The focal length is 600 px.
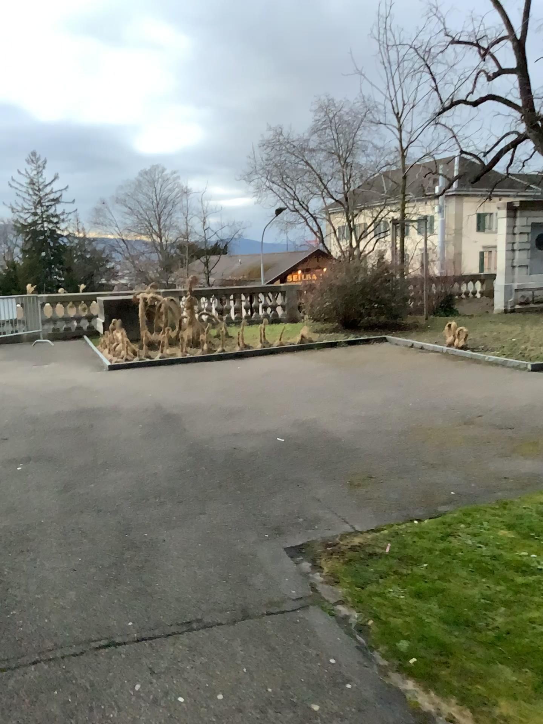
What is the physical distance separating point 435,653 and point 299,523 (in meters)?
1.29

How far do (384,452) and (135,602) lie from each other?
247 cm

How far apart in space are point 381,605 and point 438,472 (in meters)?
1.73

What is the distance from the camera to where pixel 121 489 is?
4.01 metres

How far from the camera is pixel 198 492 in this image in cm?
394

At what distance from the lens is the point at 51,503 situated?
12.5 ft

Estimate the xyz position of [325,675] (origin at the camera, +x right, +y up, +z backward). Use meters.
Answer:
(0.20, -1.18, -2.21)

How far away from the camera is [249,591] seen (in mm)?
2771

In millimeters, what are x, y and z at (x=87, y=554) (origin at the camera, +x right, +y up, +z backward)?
(-948, -1040, -3127)

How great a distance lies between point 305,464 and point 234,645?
2128mm

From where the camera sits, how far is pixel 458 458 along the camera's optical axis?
4426 mm

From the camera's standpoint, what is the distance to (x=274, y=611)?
2613 mm

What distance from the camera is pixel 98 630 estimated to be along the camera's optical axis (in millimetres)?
2486

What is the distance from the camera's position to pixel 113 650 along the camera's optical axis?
2.36m

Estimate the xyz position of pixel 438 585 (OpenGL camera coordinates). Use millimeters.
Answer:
(763, -1051, -2734)

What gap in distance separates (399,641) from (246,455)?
244 centimetres

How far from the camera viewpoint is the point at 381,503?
12.2ft
